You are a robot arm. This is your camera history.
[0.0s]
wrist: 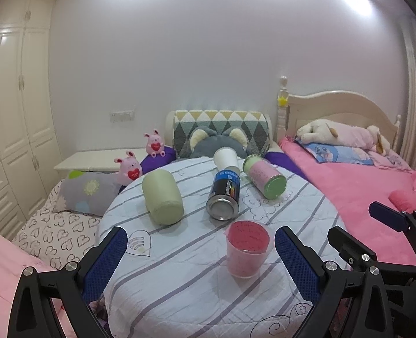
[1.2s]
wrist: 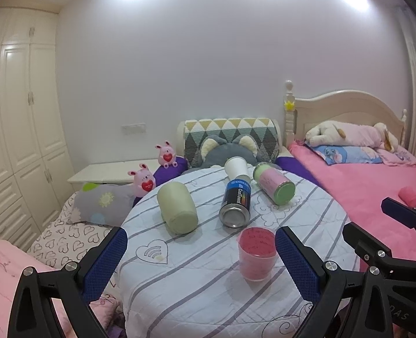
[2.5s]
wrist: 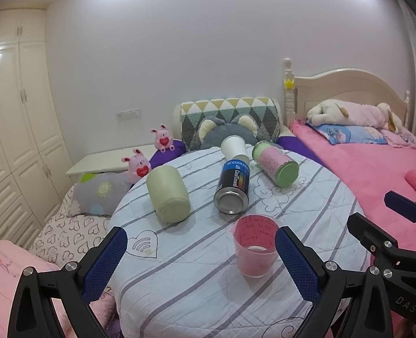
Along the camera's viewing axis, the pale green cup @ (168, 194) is 305 mm out.
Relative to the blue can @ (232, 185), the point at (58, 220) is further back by 622 mm.
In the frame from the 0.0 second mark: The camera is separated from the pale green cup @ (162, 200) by 312 mm.
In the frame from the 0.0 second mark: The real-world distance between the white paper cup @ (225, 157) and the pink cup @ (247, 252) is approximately 323 mm.
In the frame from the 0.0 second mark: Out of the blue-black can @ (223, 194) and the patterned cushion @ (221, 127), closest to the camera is the blue-black can.
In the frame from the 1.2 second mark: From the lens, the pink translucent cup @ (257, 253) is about 225 mm away.
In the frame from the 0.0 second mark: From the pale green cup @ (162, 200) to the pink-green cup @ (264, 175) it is 237 mm.
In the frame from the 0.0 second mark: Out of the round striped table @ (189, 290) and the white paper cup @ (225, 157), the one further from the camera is the white paper cup.
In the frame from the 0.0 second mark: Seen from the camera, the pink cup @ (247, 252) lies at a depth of 200 mm.
